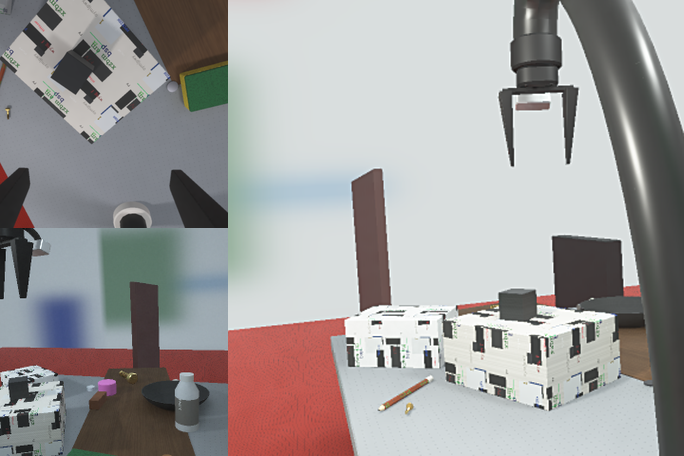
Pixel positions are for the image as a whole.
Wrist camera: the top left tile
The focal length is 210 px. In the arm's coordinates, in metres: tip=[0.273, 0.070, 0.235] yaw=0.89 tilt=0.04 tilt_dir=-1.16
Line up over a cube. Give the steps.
Cube: at (72, 71)
Where the gripper would land: (103, 82)
Offset right in the image ≈ -0.038 m
Offset up in the image ≈ 0.023 m
Image right, in the arm's axes = (cos(yaw), sin(yaw)) = (cos(0.89), sin(0.89)) = (0.629, 0.777)
Image up, in the arm's axes = (-sin(yaw), cos(yaw)) = (-0.777, 0.629)
Move = offset right × image right + offset up × image up = -0.038 × (0.629, 0.777) + 0.023 × (-0.777, 0.629) = (-0.042, -0.015) m
Target = tip + move = (0.273, 0.070) + (-0.042, -0.015) = (0.231, 0.055) m
Distance to move = √((-0.042)² + (-0.015)²) = 0.045 m
Already lined up (within 0.02 m)? 0.045 ≥ 0.02, so no
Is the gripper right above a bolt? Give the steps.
Bolt: at (7, 110)
Where the gripper would land: (103, 82)
Offset right in the image ≈ -0.192 m
Offset up in the image ≈ -0.077 m
Image right, in the arm's axes = (cos(yaw), sin(yaw)) = (cos(0.89), sin(0.89)) = (0.629, 0.777)
Image up, in the arm's axes = (-sin(yaw), cos(yaw)) = (-0.777, 0.629)
Move = offset right × image right + offset up × image up = -0.192 × (0.629, 0.777) + (-0.077) × (-0.777, 0.629) = (-0.061, -0.198) m
Target = tip + move = (0.273, 0.070) + (-0.061, -0.198) = (0.212, -0.128) m
Distance to move = √((-0.061)² + (-0.198)²) = 0.207 m
Lined up (within 0.02 m)? 0.207 ≥ 0.02, so no
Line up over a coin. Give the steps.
Coin: at (172, 86)
Where the gripper would land: (103, 82)
Offset right in the image ≈ 0.132 m
Offset up in the image ≈ -0.026 m
Image right, in the arm's axes = (cos(yaw), sin(yaw)) = (cos(0.89), sin(0.89)) = (0.629, 0.777)
Image up, in the arm's axes = (-sin(yaw), cos(yaw)) = (-0.777, 0.629)
Move = offset right × image right + offset up × image up = 0.132 × (0.629, 0.777) + (-0.026) × (-0.777, 0.629) = (0.103, 0.086) m
Target = tip + move = (0.273, 0.070) + (0.103, 0.086) = (0.376, 0.156) m
Distance to move = √(0.103² + 0.086²) = 0.134 m
Already lined up (within 0.02 m)? 0.134 ≥ 0.02, so no
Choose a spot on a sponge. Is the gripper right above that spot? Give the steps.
Sponge: at (216, 84)
Where the gripper would land: (103, 82)
Offset right in the image ≈ 0.197 m
Offset up in the image ≈ -0.016 m
Image right, in the arm's axes = (cos(yaw), sin(yaw)) = (cos(0.89), sin(0.89)) = (0.629, 0.777)
Image up, in the arm's axes = (-sin(yaw), cos(yaw)) = (-0.777, 0.629)
Move = offset right × image right + offset up × image up = 0.197 × (0.629, 0.777) + (-0.016) × (-0.777, 0.629) = (0.136, 0.143) m
Target = tip + move = (0.273, 0.070) + (0.136, 0.143) = (0.409, 0.213) m
Distance to move = √(0.136² + 0.143²) = 0.197 m
Lined up (within 0.02 m)? 0.197 ≥ 0.02, so no
